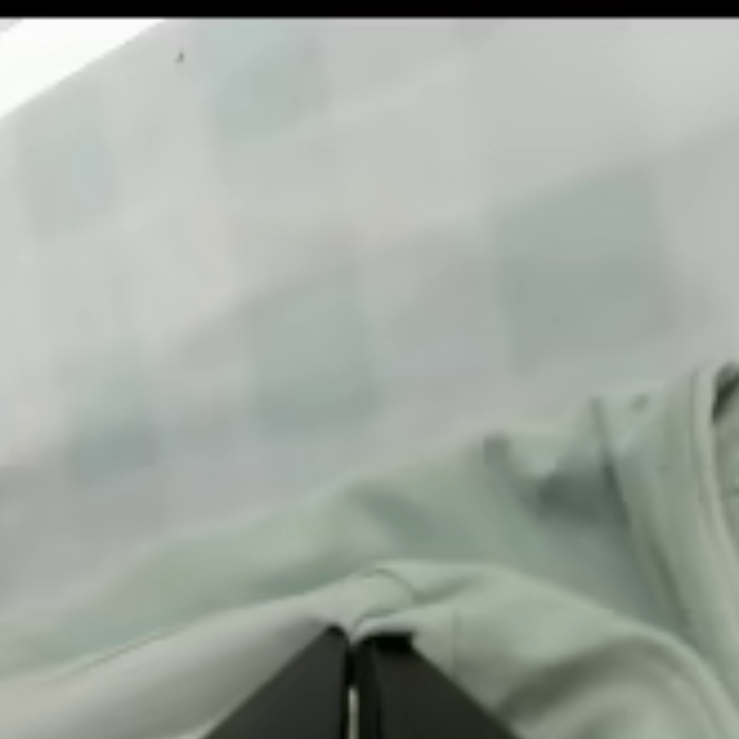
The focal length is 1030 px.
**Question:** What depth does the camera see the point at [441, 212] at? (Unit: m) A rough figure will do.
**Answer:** Approximately 0.27 meters.

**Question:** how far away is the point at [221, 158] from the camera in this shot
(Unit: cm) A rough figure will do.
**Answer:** The depth is 30 centimeters.

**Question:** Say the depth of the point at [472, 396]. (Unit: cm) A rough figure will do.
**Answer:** Its depth is about 26 centimeters.

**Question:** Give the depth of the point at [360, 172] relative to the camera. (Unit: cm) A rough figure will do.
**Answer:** Somewhere near 28 centimeters.

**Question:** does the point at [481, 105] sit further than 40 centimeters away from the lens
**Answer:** no

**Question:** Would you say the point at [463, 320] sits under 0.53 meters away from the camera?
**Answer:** yes

